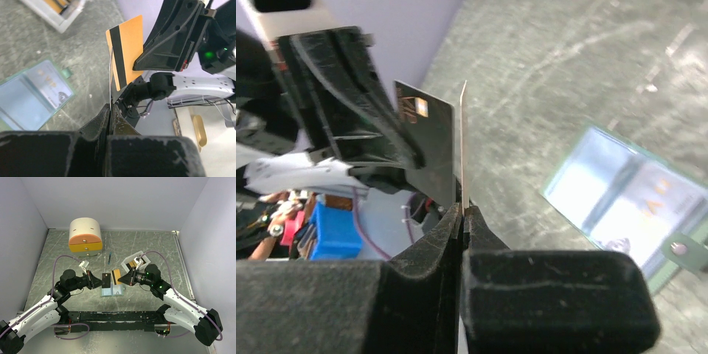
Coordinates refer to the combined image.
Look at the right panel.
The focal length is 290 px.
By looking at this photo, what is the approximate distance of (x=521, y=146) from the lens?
404 millimetres

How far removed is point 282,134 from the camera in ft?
0.957

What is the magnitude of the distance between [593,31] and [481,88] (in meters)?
0.210

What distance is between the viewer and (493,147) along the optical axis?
0.451 meters

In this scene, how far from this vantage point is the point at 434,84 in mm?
662

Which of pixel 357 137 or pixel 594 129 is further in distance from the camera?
pixel 594 129

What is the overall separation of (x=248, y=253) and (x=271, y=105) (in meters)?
1.515

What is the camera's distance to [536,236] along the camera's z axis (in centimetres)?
35.1

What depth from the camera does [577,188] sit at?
0.322 meters

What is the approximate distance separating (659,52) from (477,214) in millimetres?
278

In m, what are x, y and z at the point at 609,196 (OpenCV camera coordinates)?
(0.134, 0.022, 0.292)

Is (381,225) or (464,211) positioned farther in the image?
(381,225)

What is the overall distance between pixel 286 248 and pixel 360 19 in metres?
1.264

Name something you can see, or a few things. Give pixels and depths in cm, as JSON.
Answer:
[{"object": "holder", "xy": [634, 192], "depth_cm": 27.4}, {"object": "black card", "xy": [429, 140], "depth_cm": 19.0}]

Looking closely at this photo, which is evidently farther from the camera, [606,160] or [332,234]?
[332,234]

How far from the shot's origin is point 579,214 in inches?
12.29

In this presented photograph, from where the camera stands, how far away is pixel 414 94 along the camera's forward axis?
17.5 centimetres

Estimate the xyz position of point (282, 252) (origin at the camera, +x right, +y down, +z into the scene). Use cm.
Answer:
(-96.5, 38.5, 142.1)
